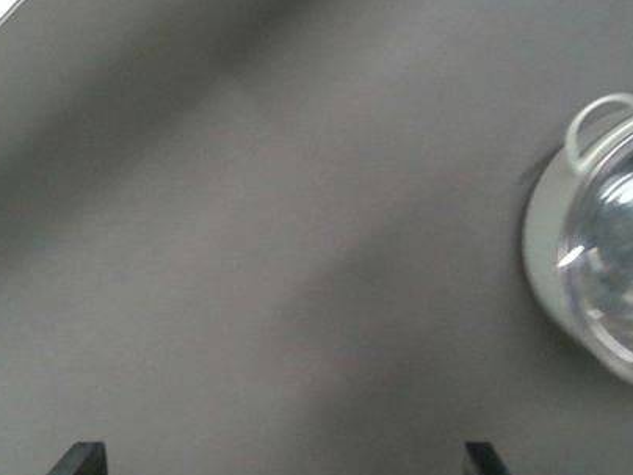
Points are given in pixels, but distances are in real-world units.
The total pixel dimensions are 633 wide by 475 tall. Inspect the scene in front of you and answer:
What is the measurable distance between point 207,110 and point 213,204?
0.097 meters

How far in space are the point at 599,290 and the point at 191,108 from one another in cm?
44.0

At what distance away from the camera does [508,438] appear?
65.5 centimetres

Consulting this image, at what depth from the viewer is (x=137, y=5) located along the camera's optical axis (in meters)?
0.616

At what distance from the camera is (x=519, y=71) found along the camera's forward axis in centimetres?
59.4

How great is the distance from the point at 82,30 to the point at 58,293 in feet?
0.932

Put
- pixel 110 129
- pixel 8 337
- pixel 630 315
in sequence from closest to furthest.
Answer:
pixel 630 315 → pixel 110 129 → pixel 8 337

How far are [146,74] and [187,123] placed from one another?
6.4 centimetres

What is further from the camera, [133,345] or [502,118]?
[133,345]

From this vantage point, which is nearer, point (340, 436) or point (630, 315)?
point (630, 315)

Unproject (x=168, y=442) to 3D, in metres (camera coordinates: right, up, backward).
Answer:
(-0.170, -0.236, -0.690)

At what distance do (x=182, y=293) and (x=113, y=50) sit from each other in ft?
0.865

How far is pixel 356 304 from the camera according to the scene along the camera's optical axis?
2.117ft

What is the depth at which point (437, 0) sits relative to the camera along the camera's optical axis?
591mm

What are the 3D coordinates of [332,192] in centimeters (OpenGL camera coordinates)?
(1.7, 4.7, -62.8)

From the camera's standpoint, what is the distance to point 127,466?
0.699 m

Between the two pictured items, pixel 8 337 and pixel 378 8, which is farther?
pixel 8 337

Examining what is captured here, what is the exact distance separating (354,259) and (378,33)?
22.8 centimetres

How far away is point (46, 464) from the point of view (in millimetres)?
708

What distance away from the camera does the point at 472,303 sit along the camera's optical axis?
63.4cm

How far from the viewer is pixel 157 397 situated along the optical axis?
2.237 ft

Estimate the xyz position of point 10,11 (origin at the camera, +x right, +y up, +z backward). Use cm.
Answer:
(-31.9, 23.5, -62.9)

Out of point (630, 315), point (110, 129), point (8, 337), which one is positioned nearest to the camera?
point (630, 315)
